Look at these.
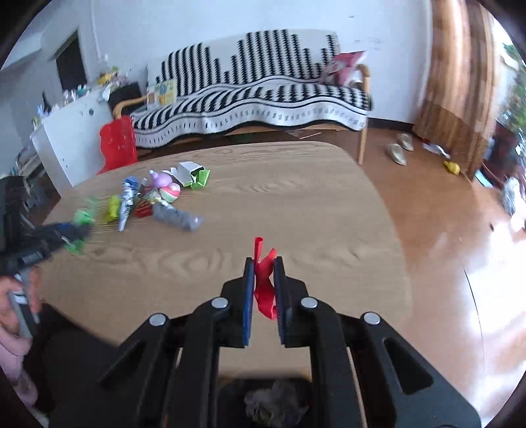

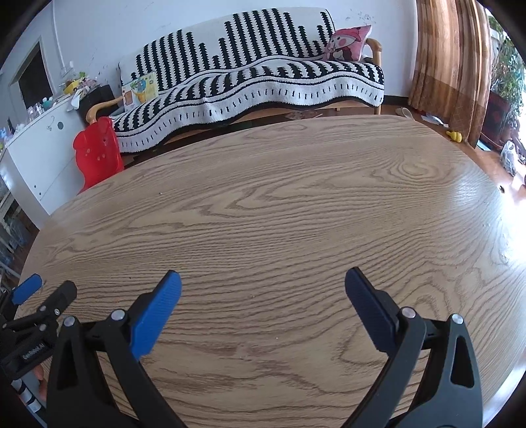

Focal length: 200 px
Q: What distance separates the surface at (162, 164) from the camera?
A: Roughly 13.7 inches
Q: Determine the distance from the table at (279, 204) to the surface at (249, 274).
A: Roughly 3.4 inches
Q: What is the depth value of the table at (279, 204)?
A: Roughly 8.8 inches
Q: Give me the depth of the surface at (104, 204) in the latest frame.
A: Roughly 12.1 inches
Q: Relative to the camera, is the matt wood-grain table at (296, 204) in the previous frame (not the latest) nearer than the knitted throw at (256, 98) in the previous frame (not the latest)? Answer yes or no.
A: Yes
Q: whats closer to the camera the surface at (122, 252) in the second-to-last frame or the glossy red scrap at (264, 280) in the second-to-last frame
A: The glossy red scrap at (264, 280) in the second-to-last frame
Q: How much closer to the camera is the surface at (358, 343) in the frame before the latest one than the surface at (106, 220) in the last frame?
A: 7.9 inches
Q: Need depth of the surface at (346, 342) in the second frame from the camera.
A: Roughly 4.7 inches
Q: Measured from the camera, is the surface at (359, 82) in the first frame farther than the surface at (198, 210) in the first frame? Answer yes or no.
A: Yes
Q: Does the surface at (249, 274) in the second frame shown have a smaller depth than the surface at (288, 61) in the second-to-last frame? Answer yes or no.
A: Yes
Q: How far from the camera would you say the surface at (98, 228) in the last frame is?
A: Roughly 10.2 inches
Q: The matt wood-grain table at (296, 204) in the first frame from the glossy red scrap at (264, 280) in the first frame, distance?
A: Roughly 9.4 inches
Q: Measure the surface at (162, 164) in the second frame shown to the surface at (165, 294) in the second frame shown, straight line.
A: Roughly 13.0 inches
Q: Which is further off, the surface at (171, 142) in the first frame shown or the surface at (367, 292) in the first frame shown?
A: The surface at (171, 142) in the first frame shown
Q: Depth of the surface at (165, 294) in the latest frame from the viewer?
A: Roughly 3.5 inches
